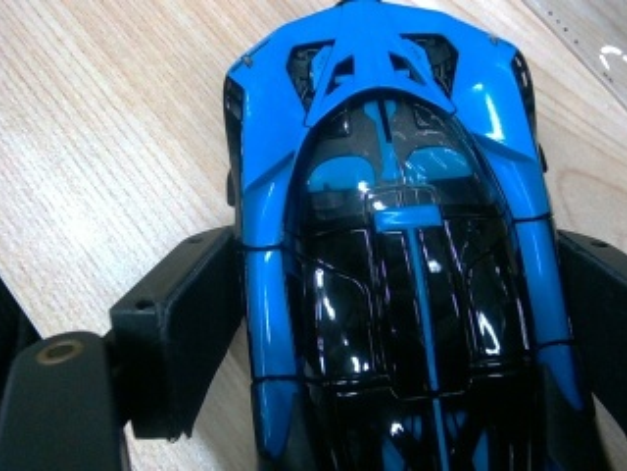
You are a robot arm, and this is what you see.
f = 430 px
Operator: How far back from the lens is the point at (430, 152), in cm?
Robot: roughly 7.4 centimeters
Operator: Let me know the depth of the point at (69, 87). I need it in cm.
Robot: roughly 12.0 centimeters
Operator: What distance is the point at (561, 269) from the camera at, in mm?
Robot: roughly 73 millimeters
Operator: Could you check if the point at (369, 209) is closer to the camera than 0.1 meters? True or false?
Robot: true
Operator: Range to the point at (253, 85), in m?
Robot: roughly 0.079 meters
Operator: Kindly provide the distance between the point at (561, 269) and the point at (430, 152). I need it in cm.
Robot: roughly 3.2 centimeters
